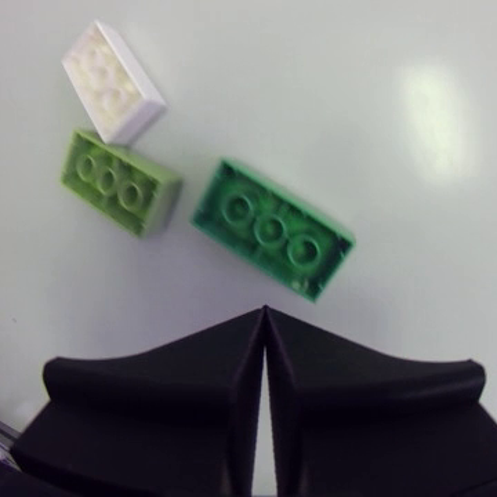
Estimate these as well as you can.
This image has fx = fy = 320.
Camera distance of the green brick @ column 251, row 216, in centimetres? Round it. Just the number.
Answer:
13
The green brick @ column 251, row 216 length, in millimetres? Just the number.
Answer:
63
